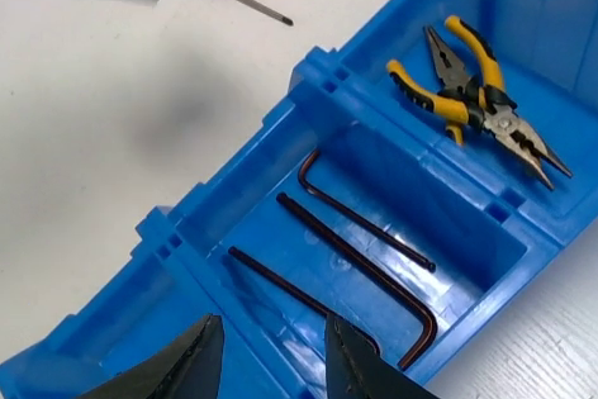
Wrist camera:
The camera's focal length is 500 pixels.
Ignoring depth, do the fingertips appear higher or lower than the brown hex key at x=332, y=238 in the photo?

Lower

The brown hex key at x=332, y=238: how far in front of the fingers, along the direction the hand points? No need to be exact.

8in

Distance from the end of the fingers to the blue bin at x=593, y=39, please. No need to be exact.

12in

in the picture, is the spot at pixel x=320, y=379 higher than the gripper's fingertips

No

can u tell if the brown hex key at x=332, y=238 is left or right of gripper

Right

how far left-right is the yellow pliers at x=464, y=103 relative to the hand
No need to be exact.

5in to the right

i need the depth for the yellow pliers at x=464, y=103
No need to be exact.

15in

